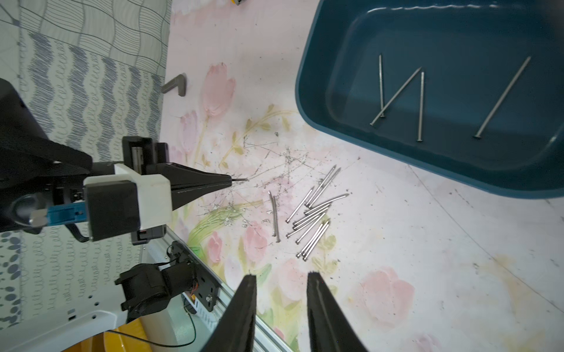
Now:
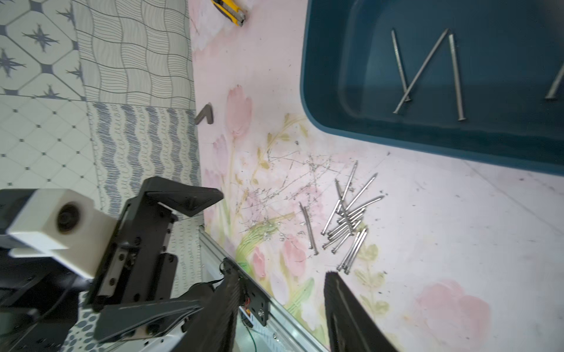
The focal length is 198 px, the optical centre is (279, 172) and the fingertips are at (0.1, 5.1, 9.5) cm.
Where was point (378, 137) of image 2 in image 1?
[359, 141]
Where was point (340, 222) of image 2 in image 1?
[306, 213]
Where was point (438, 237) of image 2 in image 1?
[386, 232]
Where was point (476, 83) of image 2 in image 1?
[434, 115]
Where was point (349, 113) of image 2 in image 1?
[332, 116]
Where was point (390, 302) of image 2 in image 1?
[338, 286]
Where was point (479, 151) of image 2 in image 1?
[432, 165]
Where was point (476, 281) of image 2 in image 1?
[408, 268]
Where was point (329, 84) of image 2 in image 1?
[319, 87]
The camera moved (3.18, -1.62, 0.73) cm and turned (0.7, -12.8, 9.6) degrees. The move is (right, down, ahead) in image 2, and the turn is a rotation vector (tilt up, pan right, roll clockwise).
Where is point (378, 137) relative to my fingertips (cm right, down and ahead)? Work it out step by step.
Same point in image 1: (359, 141)
Lens distortion: small
Corrected for the turn = (359, 141) rotated by (-0.7, 12.8, -9.6) degrees = (409, 121)
Parallax in x = 409 − 378 = 31 px
Pixels from centre = 409 − 279 = 130 px
Depth = (focal length × move right − pixels from centre × move ahead) / parallax = (198 × 3.18 − 130 × 0.73) / 31 = (629.64 − 94.9) / 31 = 534.74 / 31 = 17.2 cm
Right of the camera ≈ 8.6 cm
Down from the camera ≈ -2.8 cm
From the fingertips = (right, down, depth) − fingertips = (8.6, -2.8, 17.2) − (0.1, 5.1, 9.5) = (8.5, -7.9, 7.7) cm
Would closing now pinch that exact spot? no
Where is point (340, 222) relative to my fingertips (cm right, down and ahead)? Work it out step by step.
Same point in image 1: (306, 213)
Lens distortion: small
Corrected for the turn = (306, 213) rotated by (-0.7, 12.8, -9.6) degrees = (361, 209)
Parallax in x = 361 − 340 = 21 px
Pixels from centre = 361 − 279 = 82 px
Depth = (focal length × move right − pixels from centre × move ahead) / parallax = (198 × 3.18 − 82 × 0.73) / 21 = (629.64 − 59.86) / 21 = 569.78 / 21 = 27.1 cm
Right of the camera ≈ 8.4 cm
Down from the camera ≈ 6.4 cm
From the fingertips = (right, down, depth) − fingertips = (8.4, 6.4, 27.1) − (0.1, 5.1, 9.5) = (8.3, 1.3, 17.6) cm
Would closing now pinch that exact spot? no
